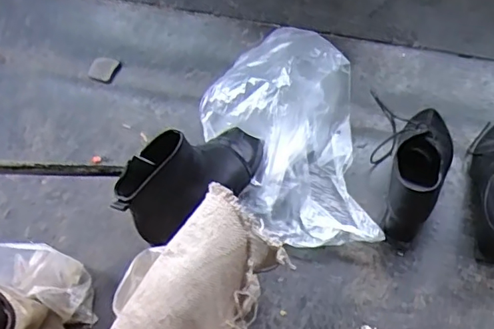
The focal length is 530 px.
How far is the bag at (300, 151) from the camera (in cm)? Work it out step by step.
Edge pixels: (274, 30), (317, 247)
Actual span ≈ 31.3 cm
Apparent span = √((317 - 274)² + (247 - 30)²) = 221 px
Depth = focal length × actual span / apparent span = 530 × 31.3 / 221 = 75.1 cm
